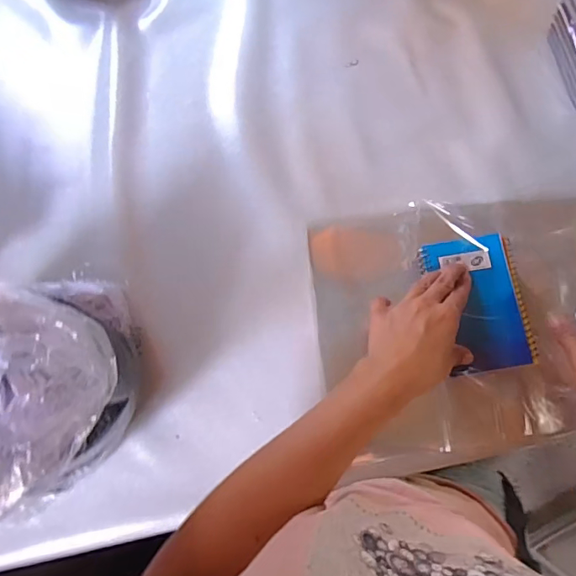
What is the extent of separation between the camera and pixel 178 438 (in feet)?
1.67

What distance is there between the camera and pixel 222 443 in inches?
19.93

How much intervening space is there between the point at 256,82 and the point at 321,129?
0.340 feet

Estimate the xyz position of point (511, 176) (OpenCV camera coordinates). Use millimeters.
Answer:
(267, -133, 515)

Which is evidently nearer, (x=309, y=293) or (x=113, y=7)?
(x=309, y=293)

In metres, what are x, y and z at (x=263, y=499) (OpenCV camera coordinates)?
(-0.013, 0.132, 0.322)

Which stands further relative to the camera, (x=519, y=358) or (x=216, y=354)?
(x=216, y=354)

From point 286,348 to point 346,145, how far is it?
0.25 metres

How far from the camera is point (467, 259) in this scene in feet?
1.48

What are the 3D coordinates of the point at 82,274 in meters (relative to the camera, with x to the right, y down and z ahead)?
(-0.219, -0.019, 0.550)

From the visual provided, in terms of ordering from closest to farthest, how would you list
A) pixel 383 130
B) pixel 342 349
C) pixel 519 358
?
pixel 519 358 < pixel 342 349 < pixel 383 130

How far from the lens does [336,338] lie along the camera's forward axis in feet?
1.67

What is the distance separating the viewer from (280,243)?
1.745 feet

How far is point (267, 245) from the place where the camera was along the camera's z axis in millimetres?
535

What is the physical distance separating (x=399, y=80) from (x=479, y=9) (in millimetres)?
156

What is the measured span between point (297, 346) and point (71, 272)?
0.854 feet

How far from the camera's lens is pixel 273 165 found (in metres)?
0.55

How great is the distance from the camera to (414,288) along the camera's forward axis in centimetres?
42.3

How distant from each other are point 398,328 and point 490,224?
0.715 feet

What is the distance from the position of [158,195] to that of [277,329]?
0.684ft

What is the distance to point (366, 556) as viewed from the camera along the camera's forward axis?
0.26m

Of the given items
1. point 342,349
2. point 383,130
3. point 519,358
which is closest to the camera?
point 519,358

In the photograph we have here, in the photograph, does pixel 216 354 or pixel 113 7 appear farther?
pixel 113 7
